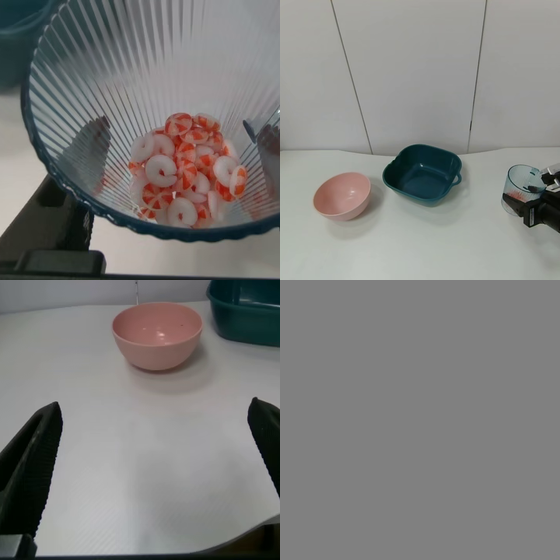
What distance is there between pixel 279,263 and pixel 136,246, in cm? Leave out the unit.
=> 10.8
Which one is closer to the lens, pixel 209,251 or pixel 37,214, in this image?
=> pixel 37,214
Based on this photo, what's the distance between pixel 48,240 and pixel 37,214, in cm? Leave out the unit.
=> 1.0
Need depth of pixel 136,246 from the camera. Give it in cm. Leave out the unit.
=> 19.4
